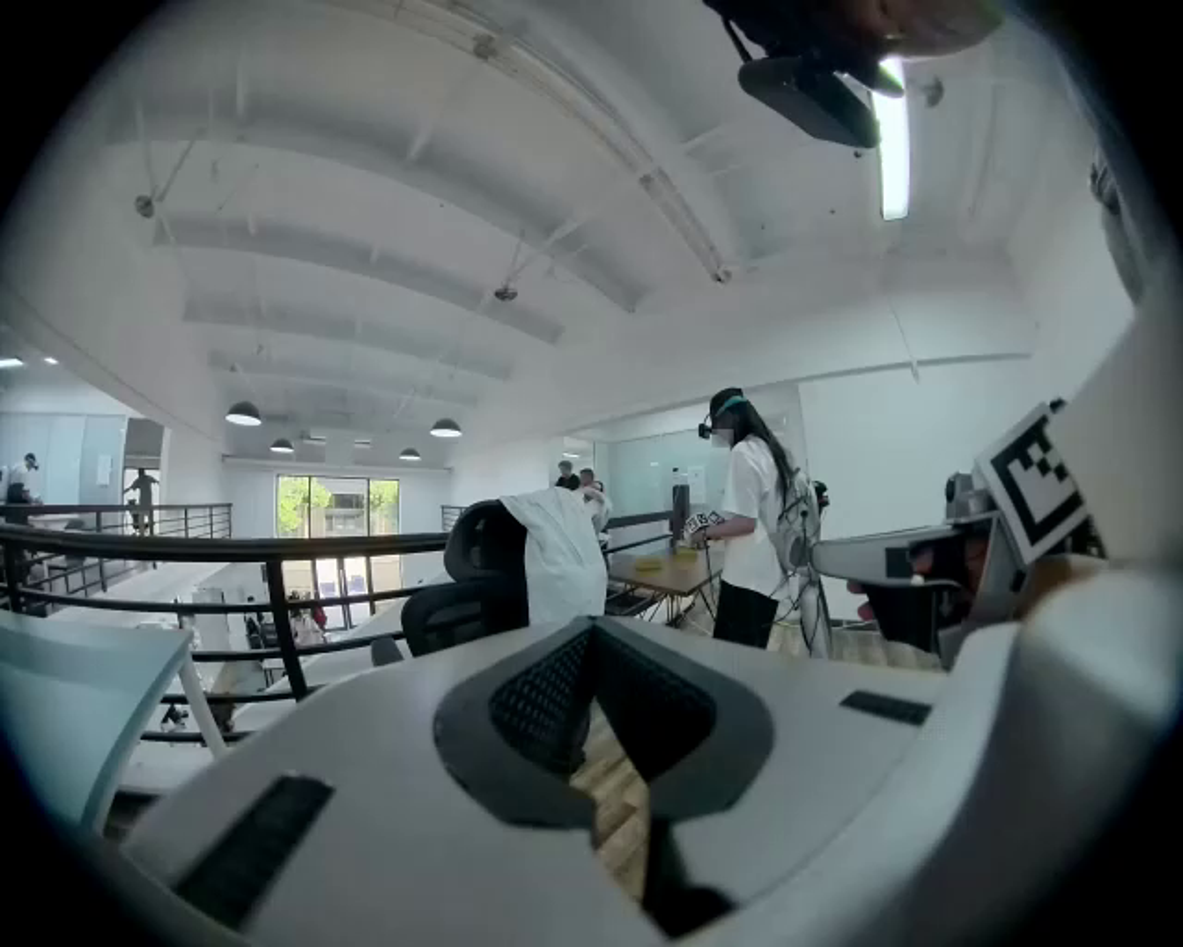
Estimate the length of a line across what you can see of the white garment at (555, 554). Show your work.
Physical size ≈ 13.4 cm
Edge pixels: (525, 562), (597, 545)
Apparent size = √((597 − 525)² + (562 − 545)²) = 74 px
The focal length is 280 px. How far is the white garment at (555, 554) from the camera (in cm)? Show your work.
Distance from the camera = focal length × physical size ÷ apparent size = 280 × 13.4 ÷ 74 = 50.7 cm
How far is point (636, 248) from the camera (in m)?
2.552
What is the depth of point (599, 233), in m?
2.365
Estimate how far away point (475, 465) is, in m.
5.976
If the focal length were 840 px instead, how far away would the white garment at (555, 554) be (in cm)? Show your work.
Distance from the camera = focal length × physical size ÷ apparent size = 840 × 13.4 ÷ 74 = 152.1 cm
